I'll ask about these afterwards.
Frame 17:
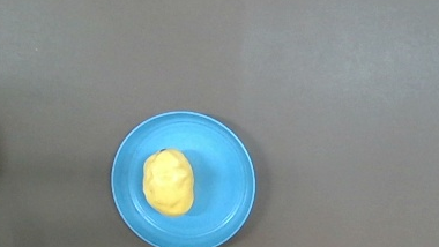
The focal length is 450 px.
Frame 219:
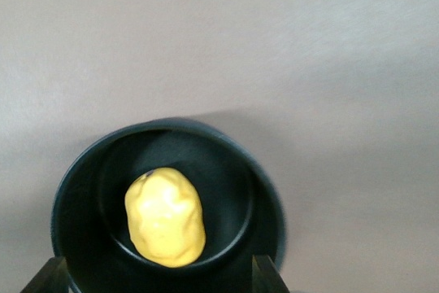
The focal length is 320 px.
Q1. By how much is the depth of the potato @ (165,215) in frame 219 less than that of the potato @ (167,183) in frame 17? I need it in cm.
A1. 32.7

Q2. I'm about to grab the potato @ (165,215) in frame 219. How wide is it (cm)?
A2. 6.2

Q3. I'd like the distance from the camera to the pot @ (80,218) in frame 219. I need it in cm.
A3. 27.3

